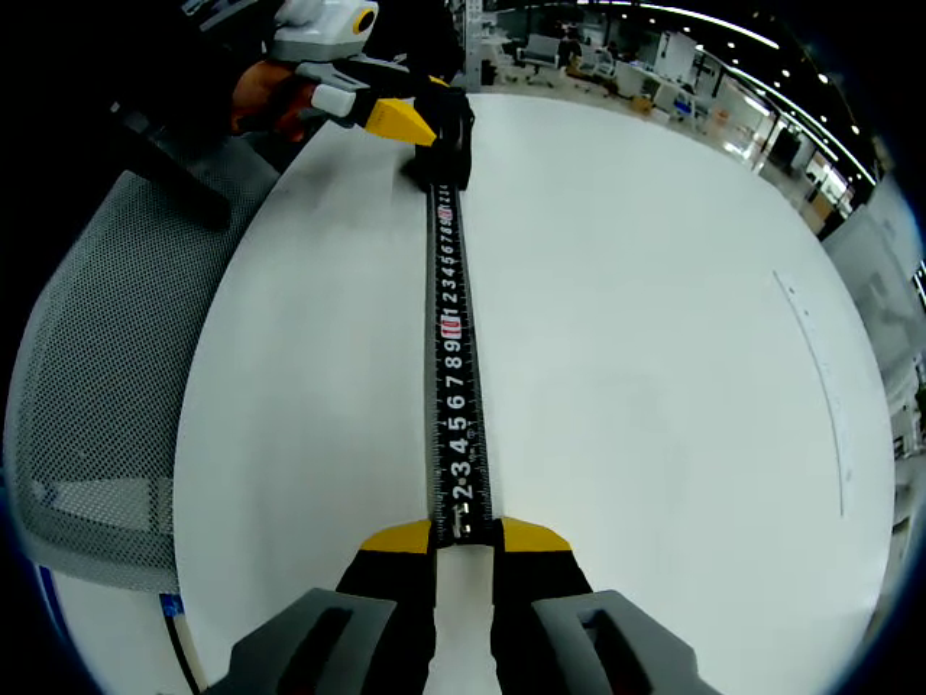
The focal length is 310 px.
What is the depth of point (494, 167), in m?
0.239
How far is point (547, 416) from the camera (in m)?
0.149
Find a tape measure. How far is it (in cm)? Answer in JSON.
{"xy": [457, 466], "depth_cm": 11.6}
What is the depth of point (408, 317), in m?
0.170
